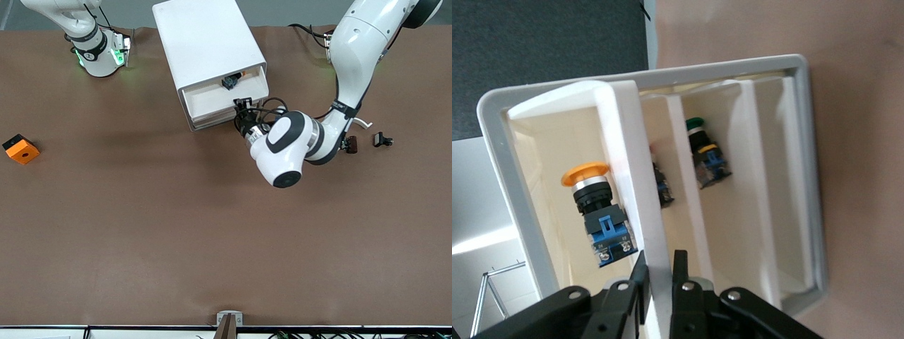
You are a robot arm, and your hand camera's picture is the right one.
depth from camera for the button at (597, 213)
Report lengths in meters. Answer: Its depth is about 0.195 meters.
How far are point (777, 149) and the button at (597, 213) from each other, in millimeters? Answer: Roughly 215 millimeters.
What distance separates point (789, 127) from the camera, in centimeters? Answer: Approximately 29.6 centimeters.
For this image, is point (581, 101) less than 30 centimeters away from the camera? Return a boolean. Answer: True
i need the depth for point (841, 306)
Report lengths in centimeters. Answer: Around 31.5 centimeters.
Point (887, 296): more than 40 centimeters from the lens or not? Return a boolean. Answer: False
